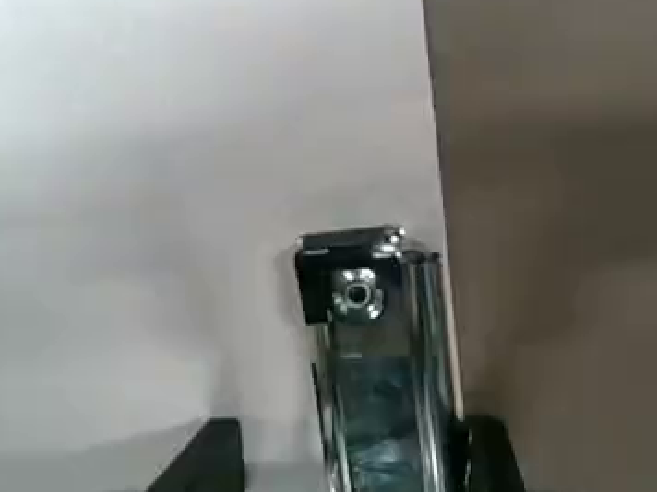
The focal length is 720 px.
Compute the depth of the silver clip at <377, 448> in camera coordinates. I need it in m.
0.143 m
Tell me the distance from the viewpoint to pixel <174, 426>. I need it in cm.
15.6 cm
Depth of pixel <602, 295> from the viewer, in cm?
13.9 cm
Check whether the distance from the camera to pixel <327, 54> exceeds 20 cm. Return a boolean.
false
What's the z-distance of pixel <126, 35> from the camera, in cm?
13.4 cm
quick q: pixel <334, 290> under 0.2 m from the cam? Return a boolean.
true
